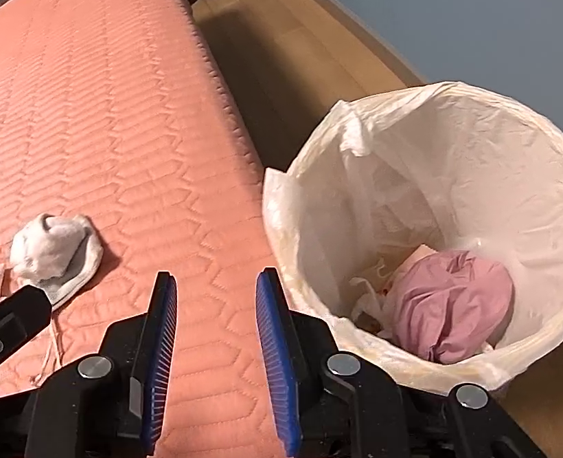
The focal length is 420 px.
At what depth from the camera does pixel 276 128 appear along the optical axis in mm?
1115

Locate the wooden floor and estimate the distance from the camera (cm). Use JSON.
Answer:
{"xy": [322, 31], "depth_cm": 128.3}

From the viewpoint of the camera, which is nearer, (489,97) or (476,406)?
(476,406)

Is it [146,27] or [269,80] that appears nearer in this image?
[146,27]

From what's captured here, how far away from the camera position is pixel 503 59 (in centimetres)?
64.7

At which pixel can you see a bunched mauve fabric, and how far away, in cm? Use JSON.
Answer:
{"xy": [452, 303], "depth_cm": 40.6}

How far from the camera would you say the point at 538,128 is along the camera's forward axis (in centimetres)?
30.2

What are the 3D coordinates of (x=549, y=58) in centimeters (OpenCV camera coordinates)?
(43.3, -24.4, 53.1)

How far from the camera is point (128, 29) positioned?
1.898 feet

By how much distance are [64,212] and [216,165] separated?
0.166m

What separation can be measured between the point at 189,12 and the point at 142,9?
3.12 inches

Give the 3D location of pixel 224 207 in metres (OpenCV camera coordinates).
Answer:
(-0.048, -0.018, 0.358)

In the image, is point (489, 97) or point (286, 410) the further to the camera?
point (489, 97)

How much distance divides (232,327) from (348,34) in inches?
46.69

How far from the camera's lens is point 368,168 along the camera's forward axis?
38.1 cm

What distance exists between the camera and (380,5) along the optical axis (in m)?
0.989

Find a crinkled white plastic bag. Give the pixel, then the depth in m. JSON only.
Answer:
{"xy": [548, 148], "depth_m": 0.299}

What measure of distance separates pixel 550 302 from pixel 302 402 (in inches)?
11.86

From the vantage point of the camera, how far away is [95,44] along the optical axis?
0.581 m

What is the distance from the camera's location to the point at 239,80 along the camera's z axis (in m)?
1.270
